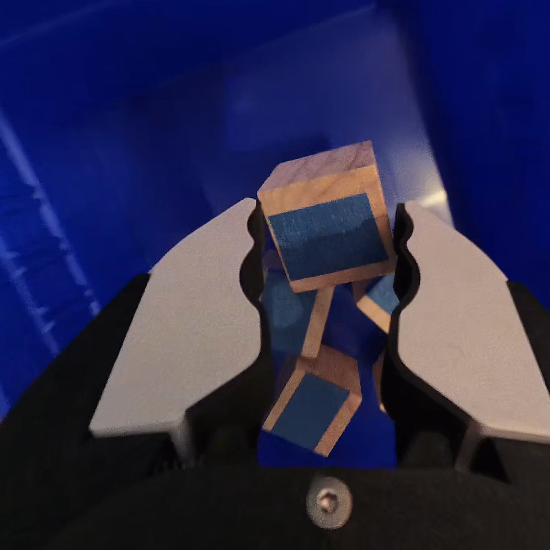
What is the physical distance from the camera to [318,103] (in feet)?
0.64

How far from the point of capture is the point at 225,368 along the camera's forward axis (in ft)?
0.25

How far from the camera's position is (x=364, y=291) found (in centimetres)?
18.7

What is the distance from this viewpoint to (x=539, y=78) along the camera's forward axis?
0.11 meters

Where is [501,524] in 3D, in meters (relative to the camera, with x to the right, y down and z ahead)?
(0.028, 0.030, 0.048)

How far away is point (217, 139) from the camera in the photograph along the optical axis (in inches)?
8.21

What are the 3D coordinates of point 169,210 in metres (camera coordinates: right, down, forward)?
(-0.056, -0.038, 0.225)

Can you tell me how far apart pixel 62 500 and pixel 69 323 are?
0.430 feet

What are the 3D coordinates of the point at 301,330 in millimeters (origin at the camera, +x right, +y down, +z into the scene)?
(15, 25, 194)

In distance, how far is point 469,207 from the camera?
20.0 centimetres

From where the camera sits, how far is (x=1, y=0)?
0.12 meters

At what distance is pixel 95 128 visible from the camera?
21.5 centimetres

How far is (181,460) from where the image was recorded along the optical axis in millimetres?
72

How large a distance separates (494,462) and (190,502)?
44 mm
